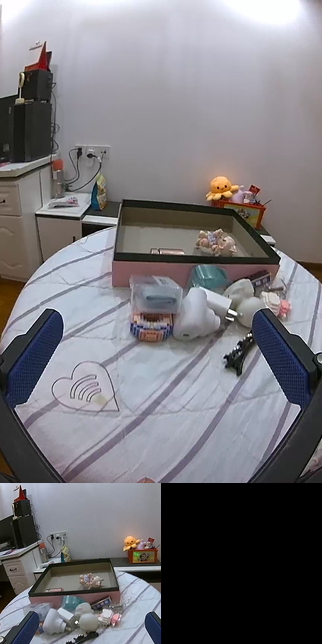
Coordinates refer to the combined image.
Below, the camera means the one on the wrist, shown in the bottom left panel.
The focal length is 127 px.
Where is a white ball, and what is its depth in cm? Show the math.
Pixel: (88, 622)
Opposite edges: (78, 625), (98, 620)
Apparent span = sqrt((98 - 78)^2 + (625 - 620)^2) = 21 px
Actual span ≈ 4.7 cm
Distance from the camera = focal length * actual span / apparent span = 127 * 4.7 / 21 = 28.4 cm
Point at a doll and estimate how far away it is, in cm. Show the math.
Pixel: (91, 580)
Opposite edges: (79, 582), (102, 579)
Apparent span = sqrt((102 - 79)^2 + (582 - 579)^2) = 23 px
Actual span ≈ 7.6 cm
Distance from the camera = focal length * actual span / apparent span = 127 * 7.6 / 23 = 42.0 cm
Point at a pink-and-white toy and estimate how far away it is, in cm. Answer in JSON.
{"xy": [110, 617], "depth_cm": 29.4}
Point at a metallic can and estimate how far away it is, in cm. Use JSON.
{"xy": [54, 589], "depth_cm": 37.9}
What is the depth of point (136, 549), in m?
1.268
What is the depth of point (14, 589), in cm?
136.5
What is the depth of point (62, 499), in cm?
130.4
